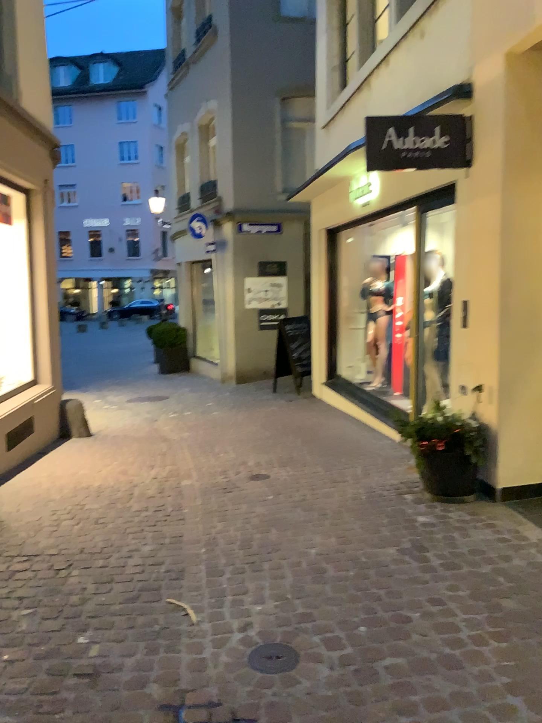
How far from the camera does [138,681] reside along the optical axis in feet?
7.14

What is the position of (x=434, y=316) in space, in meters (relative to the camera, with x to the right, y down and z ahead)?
(1.32, -0.30, 4.81)

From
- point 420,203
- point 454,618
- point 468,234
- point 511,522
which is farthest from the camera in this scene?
point 420,203

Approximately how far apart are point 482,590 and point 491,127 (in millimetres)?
2860

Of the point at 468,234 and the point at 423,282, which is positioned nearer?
the point at 468,234

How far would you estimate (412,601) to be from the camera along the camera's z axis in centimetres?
269

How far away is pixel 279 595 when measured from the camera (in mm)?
2791

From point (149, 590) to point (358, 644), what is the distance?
106 cm

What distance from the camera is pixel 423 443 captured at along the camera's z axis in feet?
13.4

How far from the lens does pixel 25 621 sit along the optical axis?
102 inches

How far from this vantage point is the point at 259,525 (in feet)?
12.3

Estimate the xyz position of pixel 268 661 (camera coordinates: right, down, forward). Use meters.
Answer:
(-0.01, 1.17, 2.28)

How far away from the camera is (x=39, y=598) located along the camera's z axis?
2.80 m

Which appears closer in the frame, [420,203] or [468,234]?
[468,234]

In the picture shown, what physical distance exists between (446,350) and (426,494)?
3.87 feet

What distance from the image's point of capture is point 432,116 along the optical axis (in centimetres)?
427

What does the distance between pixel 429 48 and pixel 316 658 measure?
4.03 m

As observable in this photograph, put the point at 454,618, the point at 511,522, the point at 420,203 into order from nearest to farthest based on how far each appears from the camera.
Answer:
the point at 454,618, the point at 511,522, the point at 420,203

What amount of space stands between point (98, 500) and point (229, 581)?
1695 mm

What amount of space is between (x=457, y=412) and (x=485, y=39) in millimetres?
2547

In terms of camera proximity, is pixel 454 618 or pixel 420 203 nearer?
pixel 454 618

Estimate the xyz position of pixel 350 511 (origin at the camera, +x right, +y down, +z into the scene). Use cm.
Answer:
(53, 103, 393)

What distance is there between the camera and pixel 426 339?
4.99m
